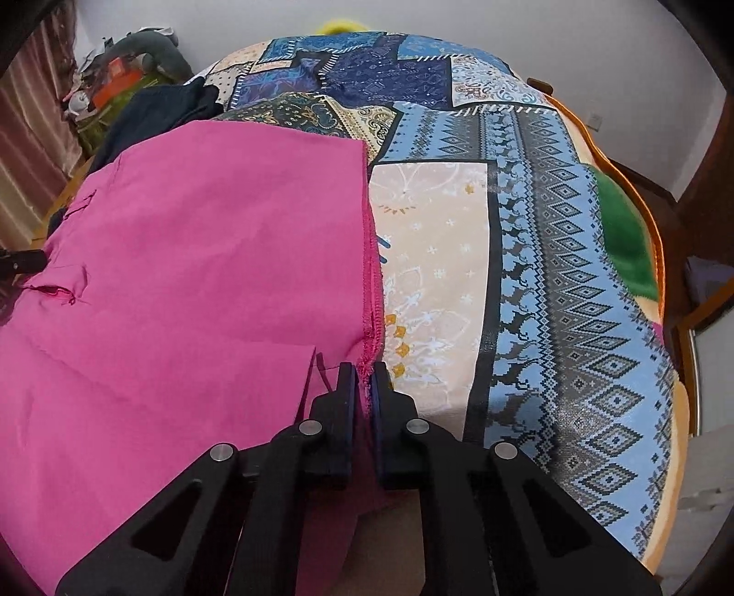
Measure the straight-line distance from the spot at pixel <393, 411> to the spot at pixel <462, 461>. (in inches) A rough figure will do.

Approx. 1in.

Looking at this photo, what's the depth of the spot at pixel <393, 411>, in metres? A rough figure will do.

Approx. 0.09m.

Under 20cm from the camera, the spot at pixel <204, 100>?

No.

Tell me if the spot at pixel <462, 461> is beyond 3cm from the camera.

Yes.

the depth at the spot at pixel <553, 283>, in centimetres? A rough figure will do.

Approx. 12cm.

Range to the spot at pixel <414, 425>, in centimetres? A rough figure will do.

Approx. 8cm.

